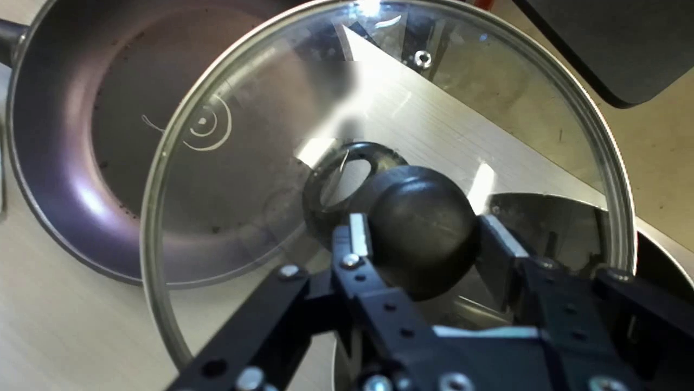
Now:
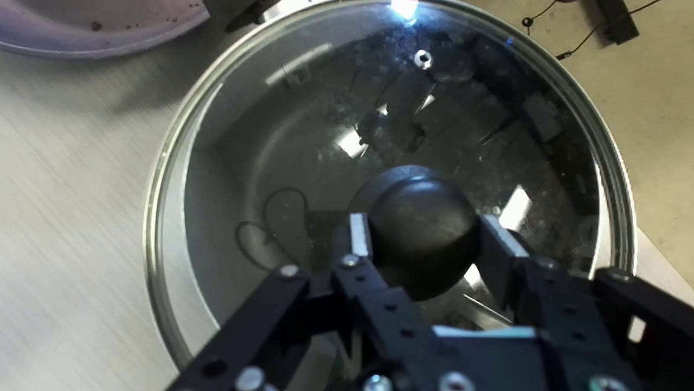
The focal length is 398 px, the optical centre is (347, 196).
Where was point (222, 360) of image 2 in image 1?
on the gripper
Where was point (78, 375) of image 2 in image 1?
out of view
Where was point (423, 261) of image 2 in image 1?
moved
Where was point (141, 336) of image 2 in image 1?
out of view
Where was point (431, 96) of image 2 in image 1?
hidden
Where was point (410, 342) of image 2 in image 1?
on the gripper
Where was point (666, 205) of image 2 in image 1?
out of view
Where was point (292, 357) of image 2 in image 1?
on the gripper
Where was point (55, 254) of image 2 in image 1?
out of view
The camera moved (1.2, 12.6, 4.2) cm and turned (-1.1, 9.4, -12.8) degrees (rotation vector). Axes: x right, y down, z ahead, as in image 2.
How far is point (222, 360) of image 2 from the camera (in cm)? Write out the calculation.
Same point in image 1: it moves with the camera, so can't triangulate
Depth ~ 8.5 cm
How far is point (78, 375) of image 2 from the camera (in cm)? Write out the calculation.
Same point in image 1: out of view, so can't triangulate
Depth ~ 30.1 cm
